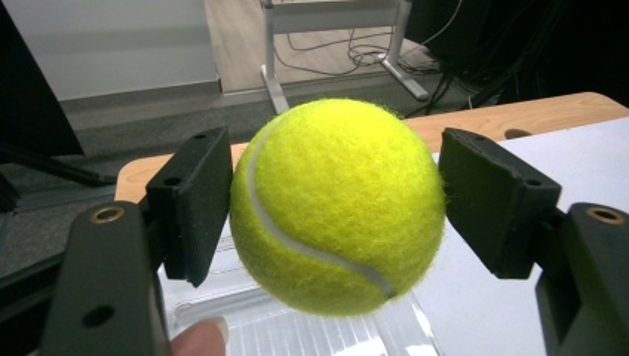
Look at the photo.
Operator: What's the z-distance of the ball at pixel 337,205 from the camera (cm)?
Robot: 6.7 centimetres
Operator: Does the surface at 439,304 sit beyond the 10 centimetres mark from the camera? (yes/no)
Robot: yes
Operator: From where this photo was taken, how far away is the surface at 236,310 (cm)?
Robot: 24.3 centimetres
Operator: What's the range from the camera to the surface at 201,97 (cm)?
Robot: 170.5 centimetres
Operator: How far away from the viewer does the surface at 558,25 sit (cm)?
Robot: 127.2 centimetres
